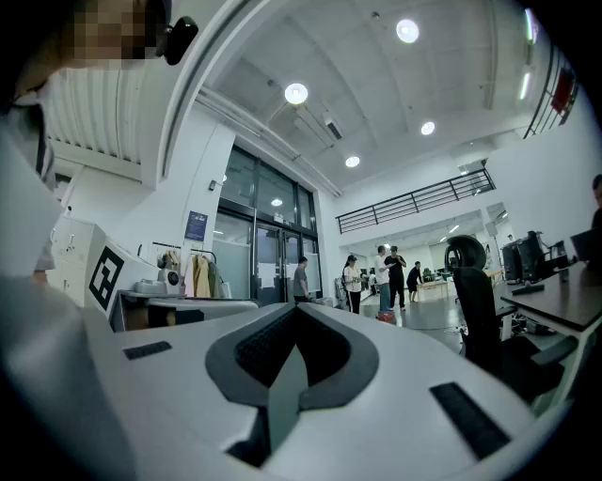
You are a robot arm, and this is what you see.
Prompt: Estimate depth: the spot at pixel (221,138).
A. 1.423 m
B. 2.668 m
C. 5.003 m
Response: B. 2.668 m

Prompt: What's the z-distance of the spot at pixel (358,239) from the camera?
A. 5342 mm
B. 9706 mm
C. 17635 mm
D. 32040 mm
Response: A. 5342 mm

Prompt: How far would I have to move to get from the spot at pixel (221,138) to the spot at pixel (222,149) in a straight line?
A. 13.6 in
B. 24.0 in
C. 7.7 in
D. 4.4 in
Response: A. 13.6 in

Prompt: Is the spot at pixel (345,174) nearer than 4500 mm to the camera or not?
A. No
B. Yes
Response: A. No

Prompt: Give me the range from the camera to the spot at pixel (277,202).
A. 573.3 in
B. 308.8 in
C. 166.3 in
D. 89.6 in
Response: C. 166.3 in

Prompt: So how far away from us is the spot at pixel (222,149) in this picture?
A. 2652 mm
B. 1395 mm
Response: A. 2652 mm

